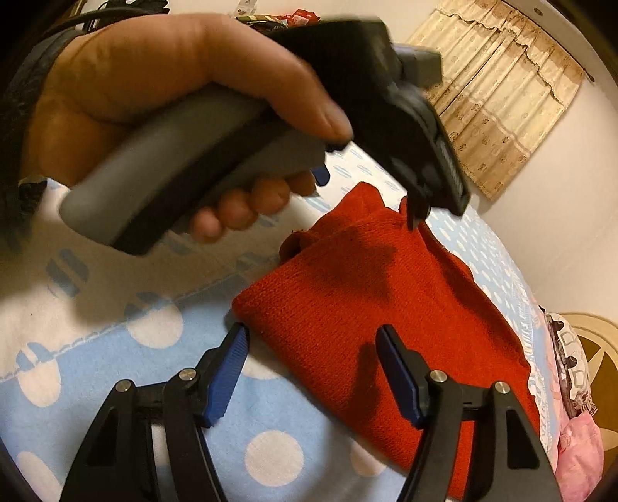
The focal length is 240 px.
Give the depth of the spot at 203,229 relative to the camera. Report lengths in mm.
90 mm or so.
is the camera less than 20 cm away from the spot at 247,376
Yep.
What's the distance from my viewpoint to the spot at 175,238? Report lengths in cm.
Close to 12.3 cm.
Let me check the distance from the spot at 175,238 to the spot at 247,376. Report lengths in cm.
Just about 8.8 cm.
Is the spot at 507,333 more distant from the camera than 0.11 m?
Yep.
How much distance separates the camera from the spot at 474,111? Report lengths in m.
Maybe 1.244 m.
